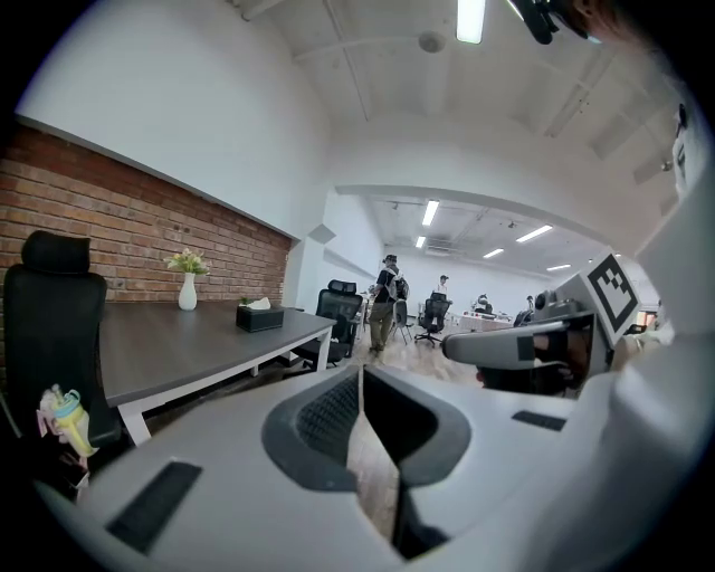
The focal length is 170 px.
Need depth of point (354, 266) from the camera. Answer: 12.0 feet
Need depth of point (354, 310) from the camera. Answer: 5.9 feet
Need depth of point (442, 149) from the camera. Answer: 4.7 feet
